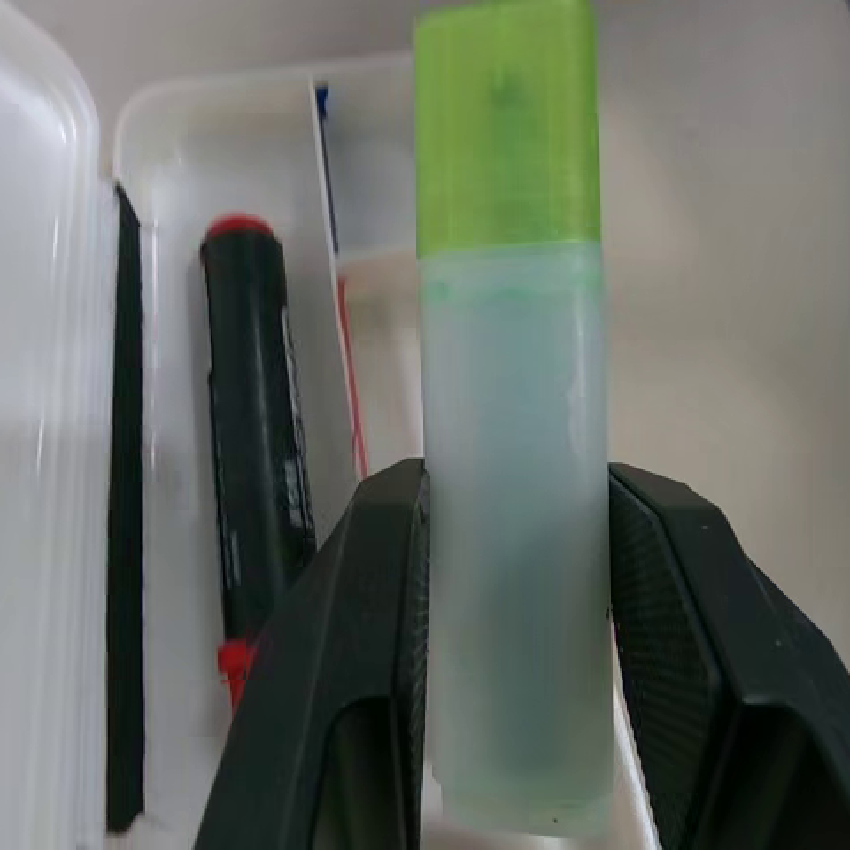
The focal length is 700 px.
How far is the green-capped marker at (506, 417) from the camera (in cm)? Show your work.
Actual span ~ 2.4 cm
Edges: (426, 419), (605, 415)
Apparent span = sqrt((605 - 426)**2 + (419 - 415)**2) = 179 px
Depth = focal length * actual span / apparent span = 700 * 2.4 / 179 = 9.4 cm
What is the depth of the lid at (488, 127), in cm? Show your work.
Actual span ~ 2.5 cm
Edges: (416, 129), (597, 125)
Apparent span = sqrt((597 - 416)**2 + (129 - 125)**2) = 181 px
Depth = focal length * actual span / apparent span = 700 * 2.5 / 181 = 9.7 cm
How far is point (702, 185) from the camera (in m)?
0.186
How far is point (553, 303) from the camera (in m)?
0.091
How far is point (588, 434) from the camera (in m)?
0.092
